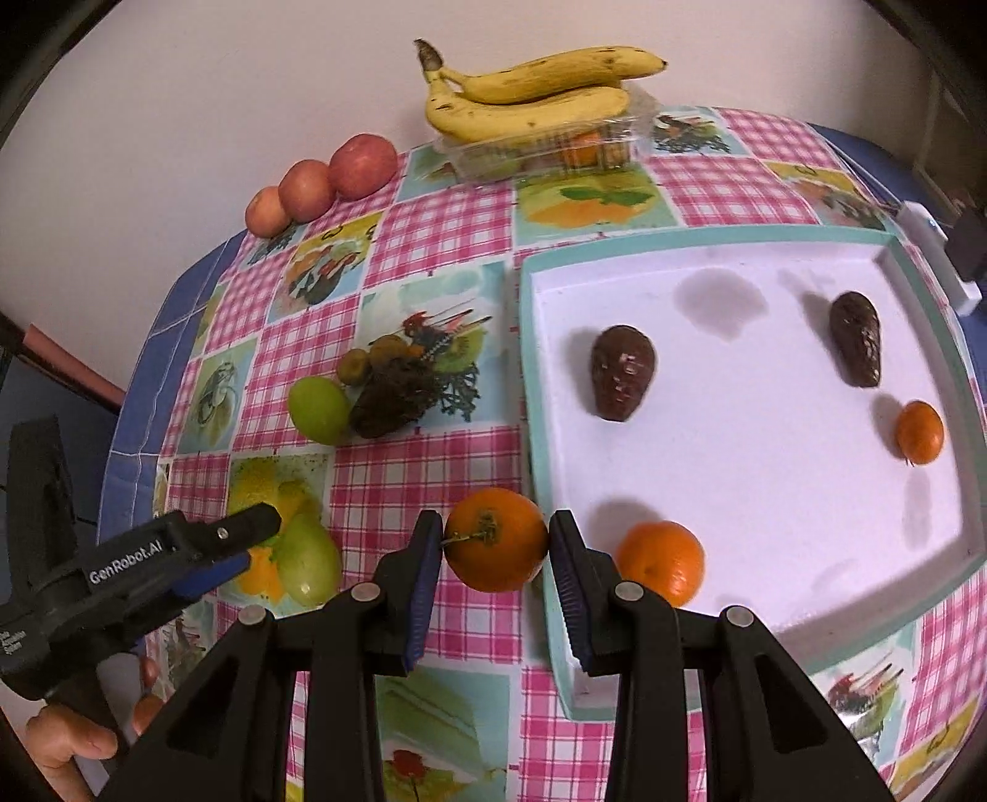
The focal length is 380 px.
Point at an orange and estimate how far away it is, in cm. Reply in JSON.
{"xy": [495, 544], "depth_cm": 11.2}
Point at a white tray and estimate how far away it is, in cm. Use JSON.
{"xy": [748, 443], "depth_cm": 15.7}
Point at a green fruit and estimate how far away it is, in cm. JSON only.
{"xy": [316, 402], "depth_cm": 21.2}
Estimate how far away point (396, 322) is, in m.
0.258
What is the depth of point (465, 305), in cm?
24.4
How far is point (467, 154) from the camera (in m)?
0.245
